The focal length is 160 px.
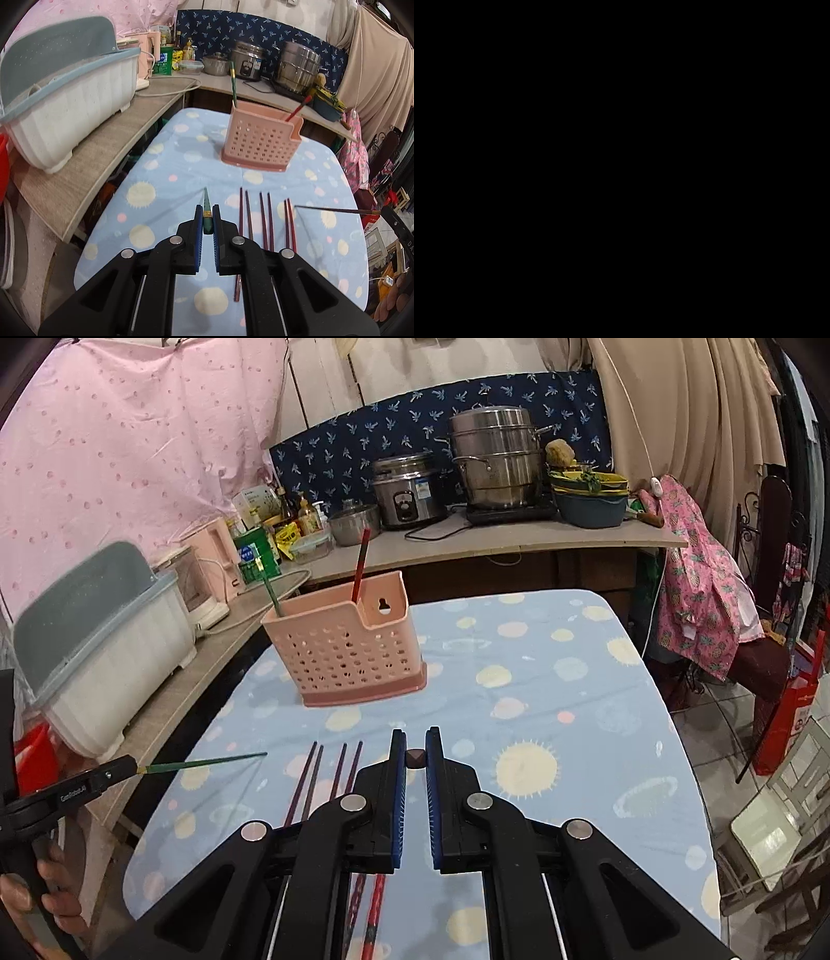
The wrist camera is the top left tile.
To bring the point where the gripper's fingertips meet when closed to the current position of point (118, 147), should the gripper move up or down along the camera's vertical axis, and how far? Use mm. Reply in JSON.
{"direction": "up", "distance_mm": 78}

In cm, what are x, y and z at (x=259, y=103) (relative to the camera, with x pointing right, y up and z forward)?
(26.8, 33.5, 75.4)

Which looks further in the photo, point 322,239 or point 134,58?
point 134,58

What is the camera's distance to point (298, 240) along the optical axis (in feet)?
0.87

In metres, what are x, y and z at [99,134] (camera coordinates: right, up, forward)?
(-0.266, 0.082, 0.320)

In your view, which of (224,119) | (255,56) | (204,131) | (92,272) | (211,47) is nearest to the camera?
(92,272)

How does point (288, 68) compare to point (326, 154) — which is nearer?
point (326, 154)

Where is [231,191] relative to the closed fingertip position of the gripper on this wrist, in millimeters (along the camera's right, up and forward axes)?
(51, -17, 206)

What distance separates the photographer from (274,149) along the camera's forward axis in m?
0.35

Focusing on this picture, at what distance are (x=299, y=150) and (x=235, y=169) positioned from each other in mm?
283

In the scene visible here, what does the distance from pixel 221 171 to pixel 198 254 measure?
1.009 ft

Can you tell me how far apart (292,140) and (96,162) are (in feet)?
1.39

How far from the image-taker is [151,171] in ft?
1.14

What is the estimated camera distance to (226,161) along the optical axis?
398mm

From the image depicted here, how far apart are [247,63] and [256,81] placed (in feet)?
0.51

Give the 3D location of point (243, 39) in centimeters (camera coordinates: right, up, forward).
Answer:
(27.3, 97.8, 90.5)

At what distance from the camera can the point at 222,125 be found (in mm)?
520

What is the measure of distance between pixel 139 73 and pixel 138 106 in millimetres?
256

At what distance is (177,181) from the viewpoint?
33.9 centimetres

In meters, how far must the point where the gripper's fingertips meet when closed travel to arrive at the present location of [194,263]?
0.07

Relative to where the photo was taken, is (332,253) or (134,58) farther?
(134,58)

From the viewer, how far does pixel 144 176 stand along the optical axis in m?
0.33

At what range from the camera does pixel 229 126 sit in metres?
0.35

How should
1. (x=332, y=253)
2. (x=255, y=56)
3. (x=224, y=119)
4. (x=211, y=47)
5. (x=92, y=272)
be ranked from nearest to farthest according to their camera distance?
(x=92, y=272) < (x=332, y=253) < (x=224, y=119) < (x=255, y=56) < (x=211, y=47)

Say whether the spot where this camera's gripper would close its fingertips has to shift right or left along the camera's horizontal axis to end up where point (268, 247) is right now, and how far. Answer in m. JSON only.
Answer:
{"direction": "right", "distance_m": 0.114}

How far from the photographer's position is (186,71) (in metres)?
0.81

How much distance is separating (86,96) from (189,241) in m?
0.33
